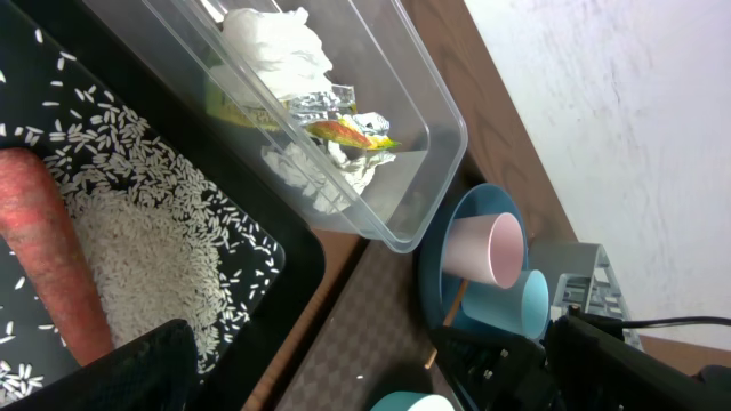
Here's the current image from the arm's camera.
If one sentence says the light blue cup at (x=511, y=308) is not left of centre and another says the light blue cup is not right of centre, which sentence is correct, the first or the second?
the first
If the light blue cup were shoved sideways into the carrot, which side of the light blue cup would take the hit, left or right, as the camera sees it?
left
Assuming grippers parked at each side edge of the image and the closer one picks things up, will the left gripper pick up the carrot?
yes
Suppose a haze effect is added that grows stronger toward the bottom of the picture; which of the carrot or the light blue cup looks hazier?
the light blue cup
